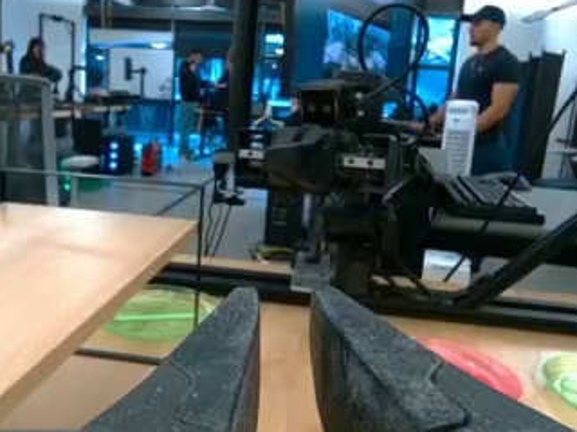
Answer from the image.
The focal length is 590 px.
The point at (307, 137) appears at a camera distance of 59.4 centimetres.
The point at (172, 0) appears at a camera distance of 513.0 centimetres.
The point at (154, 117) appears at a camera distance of 495.3 centimetres.
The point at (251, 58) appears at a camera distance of 117.0 centimetres.
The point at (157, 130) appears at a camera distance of 495.4 centimetres.
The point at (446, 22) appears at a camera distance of 502.4 centimetres.
